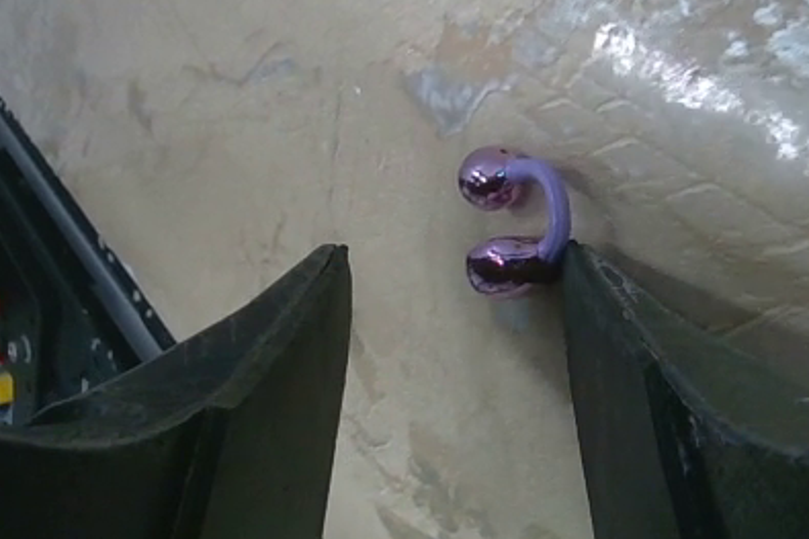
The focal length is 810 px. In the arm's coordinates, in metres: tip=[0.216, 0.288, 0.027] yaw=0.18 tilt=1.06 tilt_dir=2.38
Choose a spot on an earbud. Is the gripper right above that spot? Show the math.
Earbud: pixel (502, 265)
Spot straight below the gripper: (494, 253)
Error right in the picture ≈ 0.002 m
Error up in the picture ≈ -0.002 m
Picture right, in the arm's axes = (cos(yaw), sin(yaw)) = (cos(0.18), sin(0.18)) = (0.984, 0.179)
Picture up, in the arm's axes = (-sin(yaw), cos(yaw)) = (-0.179, 0.984)
Move = error right × picture right + error up × picture up = 0.002 × (0.984, 0.179) + (-0.002) × (-0.179, 0.984) = (0.002, -0.002) m
Target = tip + move = (0.216, 0.288) + (0.002, -0.002) = (0.218, 0.286) m
Distance to move = √(0.002² + (-0.002)²) = 0.003 m
Lined up (within 0.02 m)? 0.003 < 0.02, so yes
